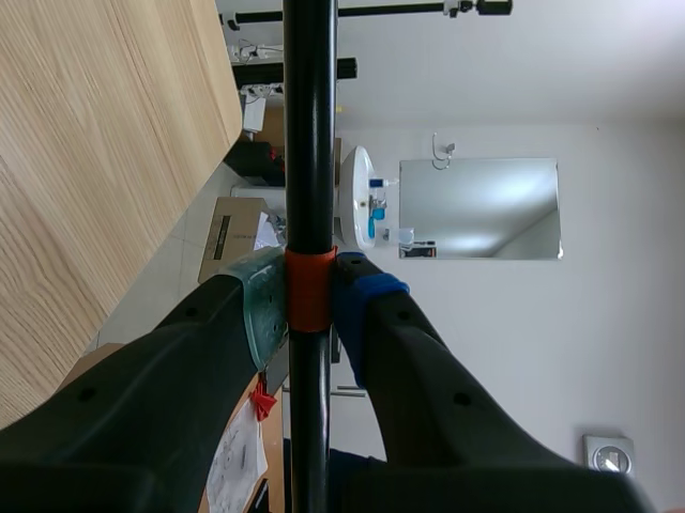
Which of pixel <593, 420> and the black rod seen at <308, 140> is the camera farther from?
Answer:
pixel <593, 420>
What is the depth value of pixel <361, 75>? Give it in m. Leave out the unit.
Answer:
2.03
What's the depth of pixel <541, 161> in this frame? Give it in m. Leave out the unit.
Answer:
2.37
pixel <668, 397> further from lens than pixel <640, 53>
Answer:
Yes
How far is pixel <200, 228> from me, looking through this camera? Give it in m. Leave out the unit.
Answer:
2.00
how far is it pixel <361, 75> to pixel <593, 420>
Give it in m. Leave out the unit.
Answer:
2.12
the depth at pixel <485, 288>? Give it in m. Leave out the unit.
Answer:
2.34
